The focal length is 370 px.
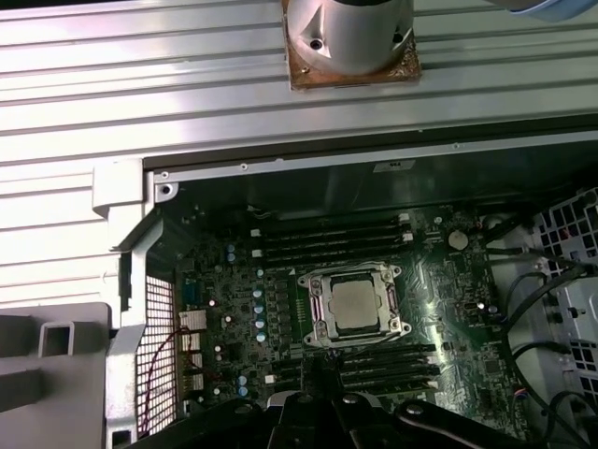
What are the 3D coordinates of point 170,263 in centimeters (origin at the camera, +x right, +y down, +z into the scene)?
(-10.5, 2.8, 30.6)

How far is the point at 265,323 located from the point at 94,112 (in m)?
0.316

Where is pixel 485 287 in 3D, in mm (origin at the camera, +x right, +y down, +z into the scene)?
(188, 58, 369)

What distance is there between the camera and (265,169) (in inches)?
9.27

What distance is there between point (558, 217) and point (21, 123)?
1.948 ft

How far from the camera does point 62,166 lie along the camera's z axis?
0.413 metres

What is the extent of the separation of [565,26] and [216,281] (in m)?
0.522

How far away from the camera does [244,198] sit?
0.983 feet

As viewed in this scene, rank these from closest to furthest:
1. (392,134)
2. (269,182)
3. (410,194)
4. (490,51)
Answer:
(392,134) → (269,182) → (410,194) → (490,51)

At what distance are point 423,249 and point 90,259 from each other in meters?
0.348

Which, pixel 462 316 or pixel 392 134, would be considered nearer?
pixel 392 134

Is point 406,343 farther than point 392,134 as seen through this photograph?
Yes

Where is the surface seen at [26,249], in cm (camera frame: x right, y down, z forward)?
(-28.9, 2.1, 39.0)

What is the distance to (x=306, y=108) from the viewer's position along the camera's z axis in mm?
430

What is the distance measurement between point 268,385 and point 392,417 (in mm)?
244

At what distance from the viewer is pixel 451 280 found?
1.215 ft

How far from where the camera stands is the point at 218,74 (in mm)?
443

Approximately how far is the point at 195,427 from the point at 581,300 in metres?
0.310

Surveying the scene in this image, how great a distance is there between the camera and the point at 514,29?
0.457m

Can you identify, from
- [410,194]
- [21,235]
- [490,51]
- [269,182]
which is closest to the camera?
[269,182]

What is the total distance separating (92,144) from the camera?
419 millimetres

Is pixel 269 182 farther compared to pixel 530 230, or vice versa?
pixel 530 230

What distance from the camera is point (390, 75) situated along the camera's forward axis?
43.1 centimetres
